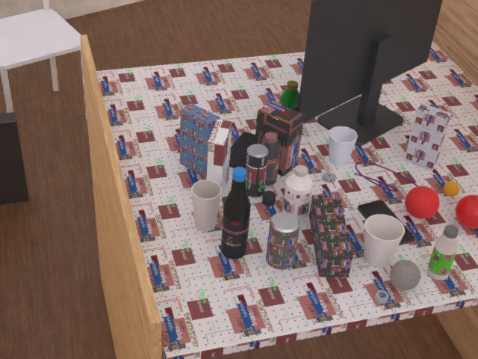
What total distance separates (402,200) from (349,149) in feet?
0.634

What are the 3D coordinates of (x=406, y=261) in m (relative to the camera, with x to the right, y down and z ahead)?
(0.367, 0.179, 1.591)

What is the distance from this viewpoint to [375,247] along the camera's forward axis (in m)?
1.619

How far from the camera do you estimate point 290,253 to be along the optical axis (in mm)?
1608

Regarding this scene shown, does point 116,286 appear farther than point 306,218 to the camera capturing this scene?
Yes

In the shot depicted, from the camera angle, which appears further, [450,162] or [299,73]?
[299,73]

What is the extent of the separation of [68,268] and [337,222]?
1506mm

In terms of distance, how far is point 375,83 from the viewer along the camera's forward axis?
2.013 m

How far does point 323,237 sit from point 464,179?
1.729 feet

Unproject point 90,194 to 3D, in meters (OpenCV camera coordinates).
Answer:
(-0.654, 0.068, 3.210)

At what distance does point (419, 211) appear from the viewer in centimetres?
176.0

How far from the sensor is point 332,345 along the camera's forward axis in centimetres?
263.9

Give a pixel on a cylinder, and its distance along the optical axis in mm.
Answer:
(269, 198), 1790 mm

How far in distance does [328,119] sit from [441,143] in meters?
0.340

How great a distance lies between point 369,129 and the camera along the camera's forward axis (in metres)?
2.080

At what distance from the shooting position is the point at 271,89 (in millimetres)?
2235

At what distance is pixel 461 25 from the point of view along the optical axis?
7.758 ft

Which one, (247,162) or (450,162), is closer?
(247,162)
